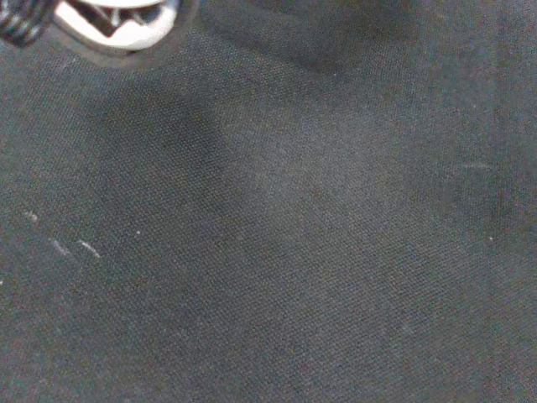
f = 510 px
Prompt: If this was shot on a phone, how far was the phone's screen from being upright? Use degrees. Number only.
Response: 67

